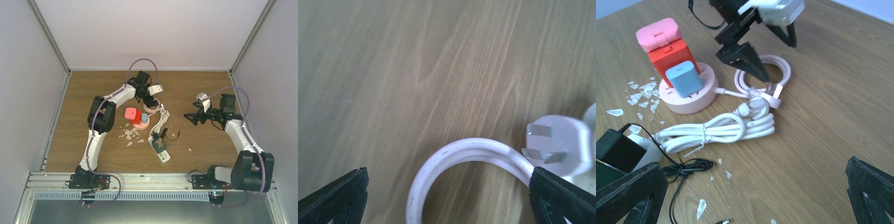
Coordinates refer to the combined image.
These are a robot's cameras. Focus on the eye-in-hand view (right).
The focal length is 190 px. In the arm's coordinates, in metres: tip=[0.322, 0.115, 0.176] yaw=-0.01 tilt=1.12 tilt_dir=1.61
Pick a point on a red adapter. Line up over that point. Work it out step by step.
Red adapter: at (667, 51)
Where the gripper would land: (770, 219)
Error right in the image ≈ -0.141 m
Error up in the image ≈ 0.214 m
Image right, in the arm's axes = (cos(yaw), sin(yaw)) = (cos(-0.01), sin(-0.01)) = (1.000, -0.010)
Image up, in the arm's axes = (-sin(yaw), cos(yaw)) = (0.010, 1.000)
Move = error right · image right + error up · image up = -0.141 · (1.000, -0.010) + 0.214 · (0.010, 1.000) = (-0.139, 0.215) m
New position = tip + move = (0.322, 0.115) + (-0.139, 0.215) = (0.183, 0.330) m
Distance to move = √((-0.139)² + 0.215²) = 0.256 m
Lined up to begin with (within 0.02 m)? 0.256 ≥ 0.02, so no
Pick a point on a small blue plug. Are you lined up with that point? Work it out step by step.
Small blue plug: at (685, 81)
Where the gripper would land: (770, 219)
Error right in the image ≈ -0.117 m
Error up in the image ≈ 0.179 m
Image right, in the arm's axes = (cos(yaw), sin(yaw)) = (cos(-0.01), sin(-0.01)) = (1.000, -0.010)
Image up, in the arm's axes = (-sin(yaw), cos(yaw)) = (0.010, 1.000)
Move = error right · image right + error up · image up = -0.117 · (1.000, -0.010) + 0.179 · (0.010, 1.000) = (-0.115, 0.180) m
New position = tip + move = (0.322, 0.115) + (-0.115, 0.180) = (0.207, 0.295) m
Distance to move = √((-0.115)² + 0.180²) = 0.214 m
Lined up (within 0.02 m)? 0.214 ≥ 0.02, so no
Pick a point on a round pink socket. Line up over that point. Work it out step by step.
Round pink socket: at (698, 102)
Where the gripper would land: (770, 219)
Error right in the image ≈ -0.108 m
Error up in the image ≈ 0.166 m
Image right, in the arm's axes = (cos(yaw), sin(yaw)) = (cos(-0.01), sin(-0.01)) = (1.000, -0.010)
Image up, in the arm's axes = (-sin(yaw), cos(yaw)) = (0.010, 1.000)
Move = error right · image right + error up · image up = -0.108 · (1.000, -0.010) + 0.166 · (0.010, 1.000) = (-0.106, 0.167) m
New position = tip + move = (0.322, 0.115) + (-0.106, 0.167) = (0.216, 0.282) m
Distance to move = √((-0.106)² + 0.167²) = 0.198 m
Lined up to begin with (within 0.02 m)? 0.198 ≥ 0.02, so no
